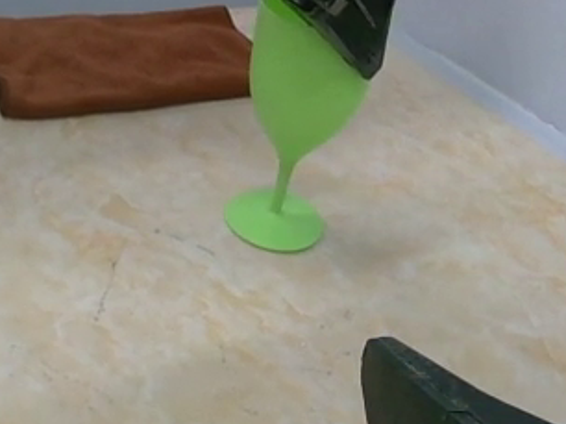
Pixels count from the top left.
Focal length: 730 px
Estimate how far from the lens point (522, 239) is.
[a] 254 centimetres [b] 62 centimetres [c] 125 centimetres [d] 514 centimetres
b
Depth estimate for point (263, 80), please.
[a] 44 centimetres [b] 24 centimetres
a
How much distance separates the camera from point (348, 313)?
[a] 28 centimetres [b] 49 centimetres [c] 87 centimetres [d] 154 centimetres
b
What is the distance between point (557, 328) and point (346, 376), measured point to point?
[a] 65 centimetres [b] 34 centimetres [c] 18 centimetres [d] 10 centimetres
c
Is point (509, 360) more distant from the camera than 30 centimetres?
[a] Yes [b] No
a
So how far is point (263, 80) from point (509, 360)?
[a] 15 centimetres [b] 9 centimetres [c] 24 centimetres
c
